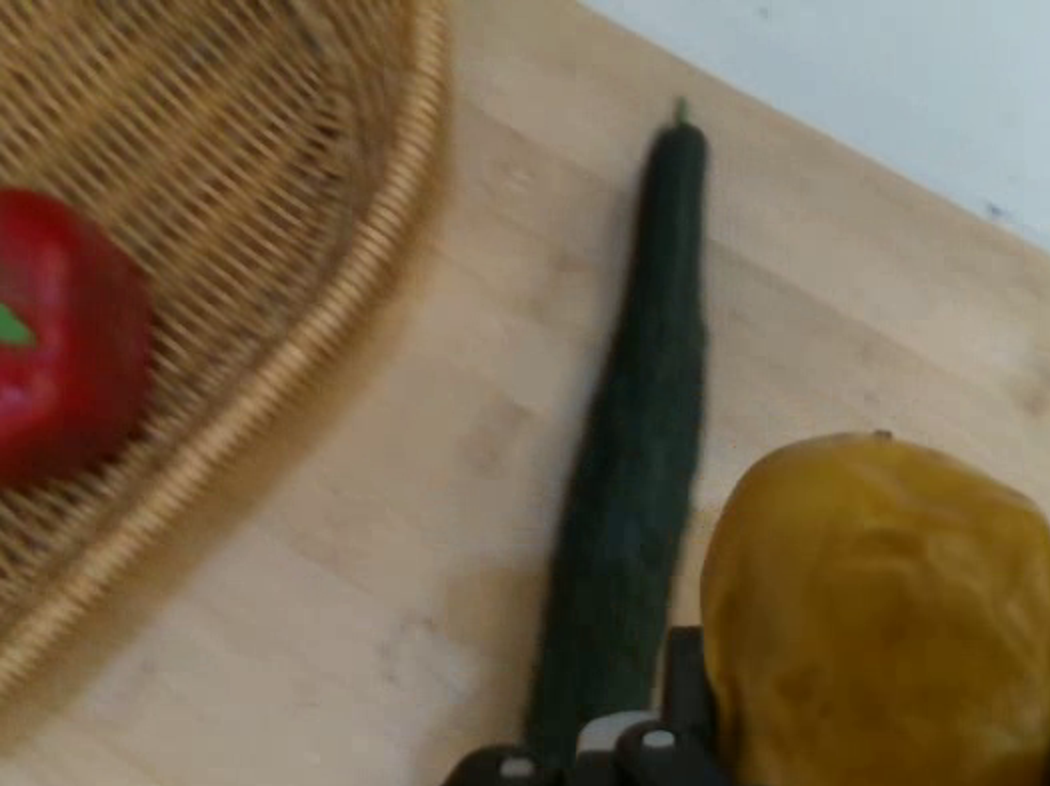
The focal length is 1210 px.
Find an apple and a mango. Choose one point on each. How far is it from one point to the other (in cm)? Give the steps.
Apple: pixel (61, 331), depth ≈ 31.1 cm
Mango: pixel (891, 641), depth ≈ 14.8 cm
Offset across the image ≈ 18.7 cm
Depth offset = 31.1 - 14.8 = 16.3 cm
Distance = √(offset across the image² + depth offset²) = √(18.7² + 16.3²) = 24.8 cm
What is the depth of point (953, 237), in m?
0.378
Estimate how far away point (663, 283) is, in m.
0.355
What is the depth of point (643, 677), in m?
0.325
